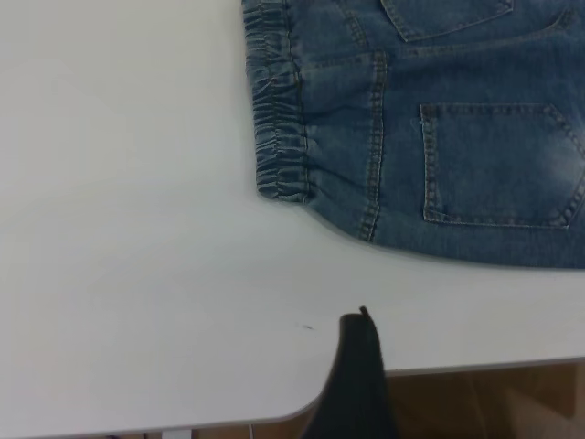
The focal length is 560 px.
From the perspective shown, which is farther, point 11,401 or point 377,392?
point 11,401

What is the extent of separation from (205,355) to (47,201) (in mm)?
195

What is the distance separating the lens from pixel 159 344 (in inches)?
16.08

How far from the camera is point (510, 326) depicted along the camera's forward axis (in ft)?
1.334

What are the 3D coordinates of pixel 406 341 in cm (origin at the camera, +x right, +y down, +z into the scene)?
(7.7, 8.3, 40.3)

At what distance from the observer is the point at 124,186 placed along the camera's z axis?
477mm

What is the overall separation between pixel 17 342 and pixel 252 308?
17.1 centimetres

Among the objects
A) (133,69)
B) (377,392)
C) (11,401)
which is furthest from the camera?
(133,69)

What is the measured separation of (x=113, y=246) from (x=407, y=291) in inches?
9.19

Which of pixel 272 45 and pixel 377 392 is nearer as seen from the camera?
pixel 377 392

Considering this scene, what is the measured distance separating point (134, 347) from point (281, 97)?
22.8 centimetres

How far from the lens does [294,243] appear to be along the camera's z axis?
1.466 feet

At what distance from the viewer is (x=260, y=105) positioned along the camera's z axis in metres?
0.466

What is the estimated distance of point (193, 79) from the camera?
53.2 centimetres

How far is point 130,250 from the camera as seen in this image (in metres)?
0.448

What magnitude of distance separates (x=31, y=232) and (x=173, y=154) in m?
0.131

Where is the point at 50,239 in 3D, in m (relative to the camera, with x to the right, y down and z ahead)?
(-0.199, 0.011, 0.454)

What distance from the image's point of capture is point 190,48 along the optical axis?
1.770 feet

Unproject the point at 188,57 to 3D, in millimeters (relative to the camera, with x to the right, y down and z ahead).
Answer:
(-105, -162, 539)

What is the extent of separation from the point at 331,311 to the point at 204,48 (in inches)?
11.38

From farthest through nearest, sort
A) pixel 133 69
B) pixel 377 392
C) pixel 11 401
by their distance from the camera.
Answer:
pixel 133 69 > pixel 11 401 > pixel 377 392

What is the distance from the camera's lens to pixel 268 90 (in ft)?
1.537
